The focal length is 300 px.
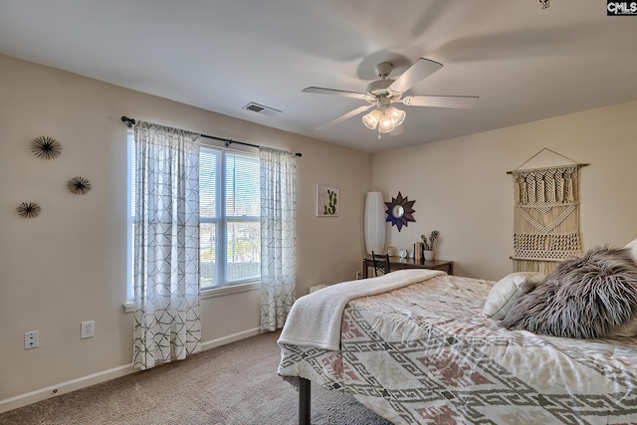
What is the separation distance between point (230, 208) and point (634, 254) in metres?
3.11

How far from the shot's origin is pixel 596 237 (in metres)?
3.09

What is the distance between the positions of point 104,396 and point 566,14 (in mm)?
3821

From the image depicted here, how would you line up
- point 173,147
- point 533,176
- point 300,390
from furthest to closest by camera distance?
point 533,176, point 173,147, point 300,390

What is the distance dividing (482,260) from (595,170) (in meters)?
1.47

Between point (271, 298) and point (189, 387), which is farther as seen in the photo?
point (271, 298)

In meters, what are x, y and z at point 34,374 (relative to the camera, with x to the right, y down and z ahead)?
(-2.00, 1.14, 2.13)

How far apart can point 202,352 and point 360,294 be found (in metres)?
1.96

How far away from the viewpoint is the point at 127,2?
1.58m

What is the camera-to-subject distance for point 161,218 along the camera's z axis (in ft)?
8.87

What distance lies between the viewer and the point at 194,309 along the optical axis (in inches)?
113

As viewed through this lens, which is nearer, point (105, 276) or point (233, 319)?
point (105, 276)

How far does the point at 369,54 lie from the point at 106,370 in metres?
3.13

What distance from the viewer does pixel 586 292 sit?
4.17ft

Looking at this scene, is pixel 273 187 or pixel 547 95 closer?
pixel 547 95

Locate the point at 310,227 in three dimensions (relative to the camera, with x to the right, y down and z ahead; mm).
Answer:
(-114, 200, 4066)

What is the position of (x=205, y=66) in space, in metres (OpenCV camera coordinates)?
(-0.83, -1.08, 2.23)

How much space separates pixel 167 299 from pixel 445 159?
373 cm

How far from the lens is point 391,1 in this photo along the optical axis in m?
1.57

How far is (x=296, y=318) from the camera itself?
1878 millimetres

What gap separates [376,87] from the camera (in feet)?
7.03

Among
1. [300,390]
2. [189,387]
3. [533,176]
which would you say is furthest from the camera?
[533,176]

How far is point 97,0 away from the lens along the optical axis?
1.57 meters
